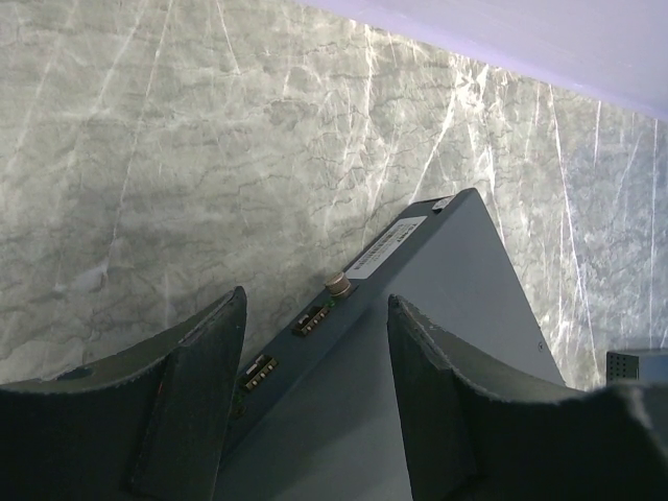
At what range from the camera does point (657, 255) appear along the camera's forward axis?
1.485 feet

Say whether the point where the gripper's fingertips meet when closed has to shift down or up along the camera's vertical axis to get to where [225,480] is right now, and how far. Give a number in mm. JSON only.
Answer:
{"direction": "down", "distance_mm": 50}

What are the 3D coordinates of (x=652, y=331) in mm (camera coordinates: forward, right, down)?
(437, 347, 85)

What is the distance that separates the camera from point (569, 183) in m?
0.340

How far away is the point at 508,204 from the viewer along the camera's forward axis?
287mm

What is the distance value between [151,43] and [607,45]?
1.024 ft

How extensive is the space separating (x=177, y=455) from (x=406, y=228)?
0.465 ft

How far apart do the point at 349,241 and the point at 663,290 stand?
0.451m

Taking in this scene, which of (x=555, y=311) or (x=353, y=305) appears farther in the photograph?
(x=555, y=311)

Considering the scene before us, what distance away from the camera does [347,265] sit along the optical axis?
0.202 m

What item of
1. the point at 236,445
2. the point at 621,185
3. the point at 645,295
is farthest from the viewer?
the point at 645,295

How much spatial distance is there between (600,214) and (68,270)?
41.2 cm

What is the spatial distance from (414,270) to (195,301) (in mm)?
88

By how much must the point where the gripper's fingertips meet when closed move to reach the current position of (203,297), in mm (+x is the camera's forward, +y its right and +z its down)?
(13, -46, 0)

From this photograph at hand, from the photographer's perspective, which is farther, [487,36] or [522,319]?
[487,36]

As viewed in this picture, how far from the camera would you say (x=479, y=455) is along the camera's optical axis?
59 mm

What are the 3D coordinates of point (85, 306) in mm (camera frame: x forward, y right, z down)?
(139, -85, 18)

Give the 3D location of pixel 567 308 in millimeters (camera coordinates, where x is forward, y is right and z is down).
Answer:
(331, 192, 45)

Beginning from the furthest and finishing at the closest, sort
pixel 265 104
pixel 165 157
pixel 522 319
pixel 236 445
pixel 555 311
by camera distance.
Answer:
1. pixel 555 311
2. pixel 522 319
3. pixel 265 104
4. pixel 165 157
5. pixel 236 445

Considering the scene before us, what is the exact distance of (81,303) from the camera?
13.8 cm

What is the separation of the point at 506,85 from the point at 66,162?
0.917ft

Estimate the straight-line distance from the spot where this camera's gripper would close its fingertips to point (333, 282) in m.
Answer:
0.023

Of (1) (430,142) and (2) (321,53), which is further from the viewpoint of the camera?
(1) (430,142)

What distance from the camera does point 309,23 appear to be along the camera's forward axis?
19.5 cm

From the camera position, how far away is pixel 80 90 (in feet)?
0.459

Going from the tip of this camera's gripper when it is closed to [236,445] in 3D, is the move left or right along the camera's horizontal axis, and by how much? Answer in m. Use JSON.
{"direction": "left", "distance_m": 0.024}

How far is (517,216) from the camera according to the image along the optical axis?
29.3 centimetres
